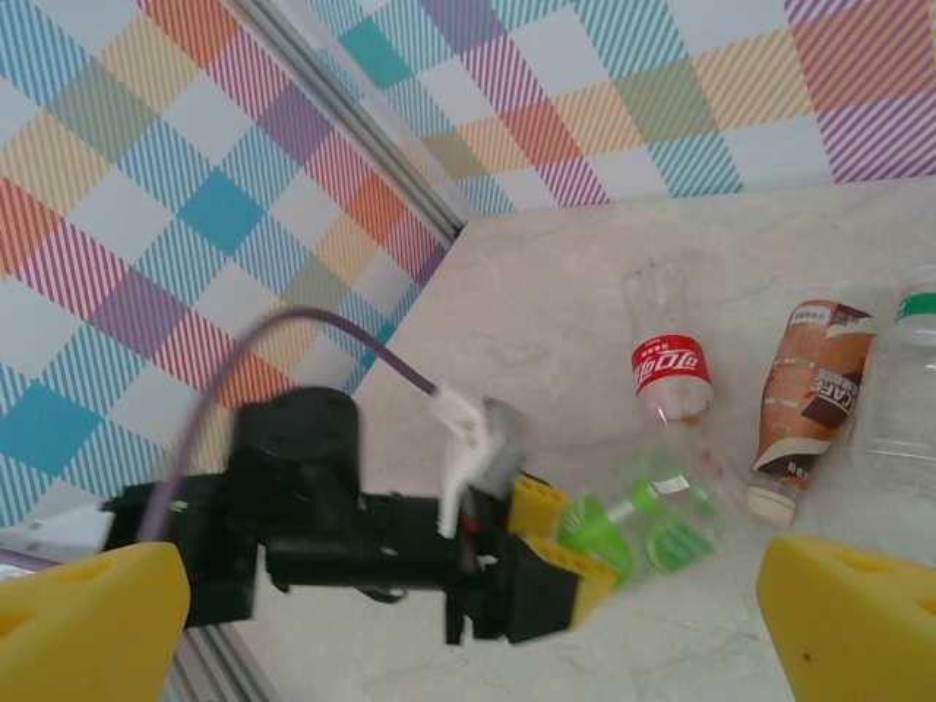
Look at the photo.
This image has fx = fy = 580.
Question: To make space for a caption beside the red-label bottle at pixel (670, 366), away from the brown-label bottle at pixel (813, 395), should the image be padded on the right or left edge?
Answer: Left.

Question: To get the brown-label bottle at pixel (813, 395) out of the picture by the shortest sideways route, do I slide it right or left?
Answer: Right.

